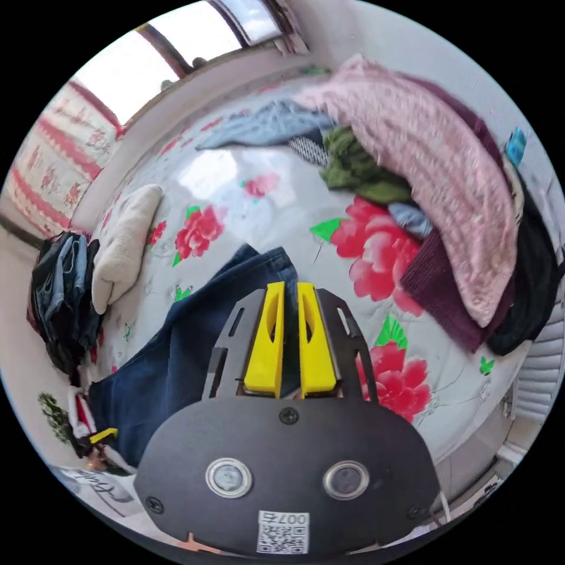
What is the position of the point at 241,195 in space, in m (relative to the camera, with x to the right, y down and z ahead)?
(-0.093, -0.201, 0.319)

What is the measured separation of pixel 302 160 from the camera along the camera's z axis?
30.1cm

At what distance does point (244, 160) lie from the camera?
0.357 meters

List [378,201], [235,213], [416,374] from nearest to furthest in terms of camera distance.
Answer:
1. [416,374]
2. [378,201]
3. [235,213]

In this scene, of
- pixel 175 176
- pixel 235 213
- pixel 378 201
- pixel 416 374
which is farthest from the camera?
pixel 175 176

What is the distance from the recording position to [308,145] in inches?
11.08

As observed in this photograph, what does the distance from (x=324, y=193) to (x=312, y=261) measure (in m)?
0.136

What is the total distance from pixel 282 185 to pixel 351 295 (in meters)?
0.248

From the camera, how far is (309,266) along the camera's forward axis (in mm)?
237

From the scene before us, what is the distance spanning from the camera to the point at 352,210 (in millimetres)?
241

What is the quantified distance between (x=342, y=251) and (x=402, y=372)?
7.46 inches

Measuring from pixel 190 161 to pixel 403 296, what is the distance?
2.555 feet

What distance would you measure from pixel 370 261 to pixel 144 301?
1.624 ft

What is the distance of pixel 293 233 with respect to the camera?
0.849 feet

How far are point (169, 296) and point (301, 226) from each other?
300 millimetres

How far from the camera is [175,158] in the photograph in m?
0.551

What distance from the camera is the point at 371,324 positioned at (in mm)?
195

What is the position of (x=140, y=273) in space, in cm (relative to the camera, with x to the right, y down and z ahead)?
(-41.0, -4.2, 36.6)

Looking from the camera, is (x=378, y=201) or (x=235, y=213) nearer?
(x=378, y=201)

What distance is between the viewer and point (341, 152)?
0.715ft

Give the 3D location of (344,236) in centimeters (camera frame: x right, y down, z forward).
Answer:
(9.1, -7.7, 23.4)

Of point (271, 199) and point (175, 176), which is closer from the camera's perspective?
point (271, 199)

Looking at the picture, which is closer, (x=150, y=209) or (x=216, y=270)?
(x=216, y=270)
